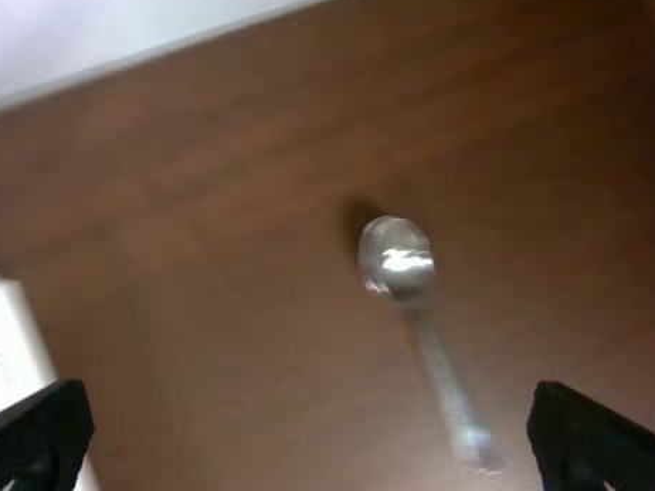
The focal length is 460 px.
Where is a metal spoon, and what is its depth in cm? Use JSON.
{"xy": [396, 254], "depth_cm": 31.5}
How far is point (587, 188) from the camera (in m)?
0.36
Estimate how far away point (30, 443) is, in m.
0.08
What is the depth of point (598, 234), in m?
0.35
